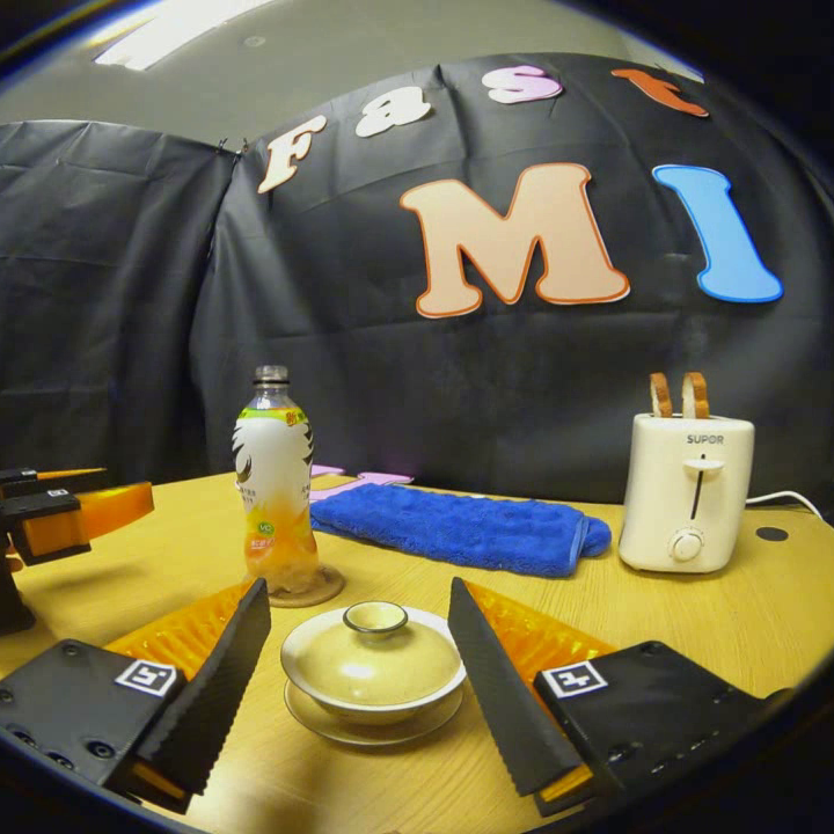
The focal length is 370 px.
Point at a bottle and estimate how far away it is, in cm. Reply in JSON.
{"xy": [271, 441], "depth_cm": 27.2}
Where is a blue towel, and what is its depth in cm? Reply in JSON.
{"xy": [524, 536], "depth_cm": 36.1}
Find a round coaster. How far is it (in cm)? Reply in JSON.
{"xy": [307, 598], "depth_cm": 29.7}
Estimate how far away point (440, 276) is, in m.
0.67
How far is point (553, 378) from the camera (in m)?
0.58
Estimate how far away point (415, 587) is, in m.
0.32
